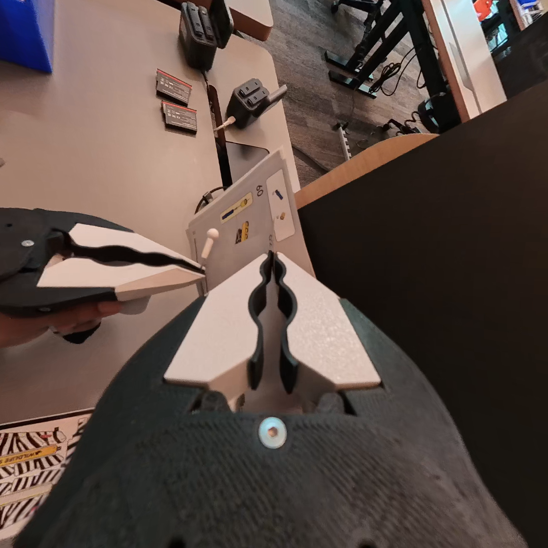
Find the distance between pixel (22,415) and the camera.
About 24.7cm
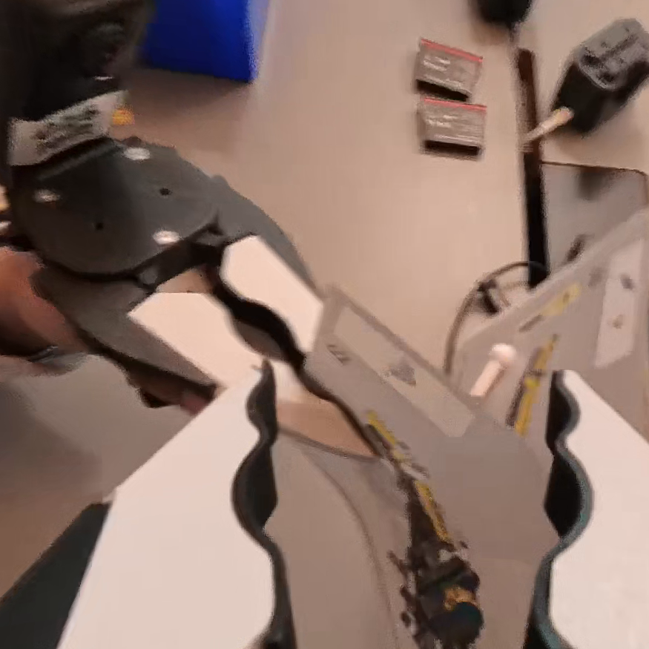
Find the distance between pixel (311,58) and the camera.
About 56.2cm
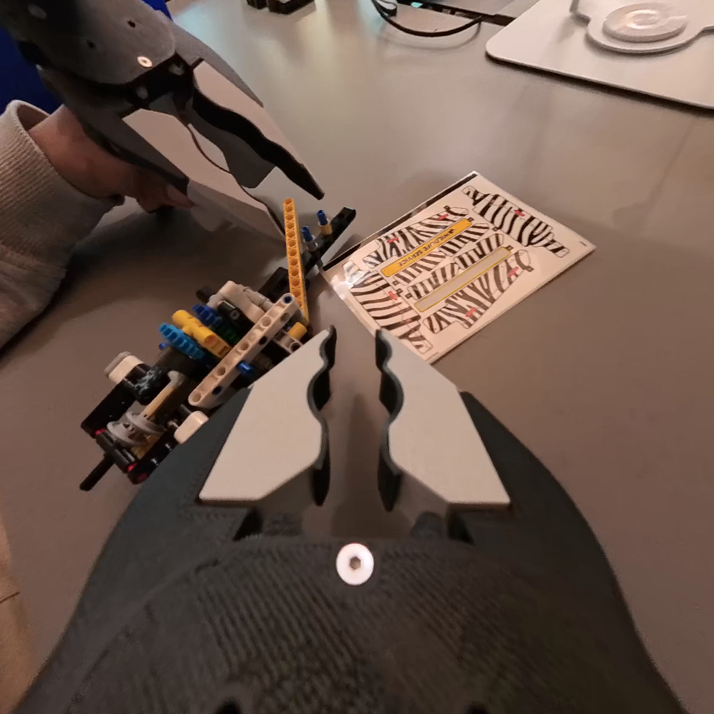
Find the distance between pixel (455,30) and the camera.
About 31.2cm
